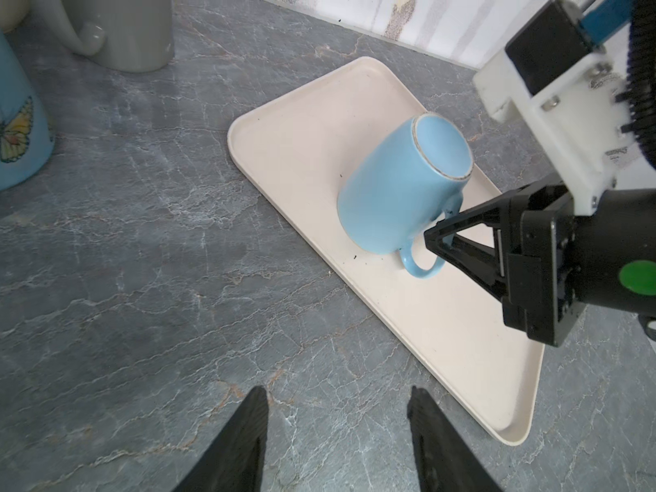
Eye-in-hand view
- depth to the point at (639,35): 95 millimeters
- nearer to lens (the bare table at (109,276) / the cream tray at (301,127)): the bare table
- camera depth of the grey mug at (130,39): 218 millimeters
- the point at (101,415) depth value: 157 millimeters
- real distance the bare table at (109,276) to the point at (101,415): 74 millimeters
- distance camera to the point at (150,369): 172 millimeters
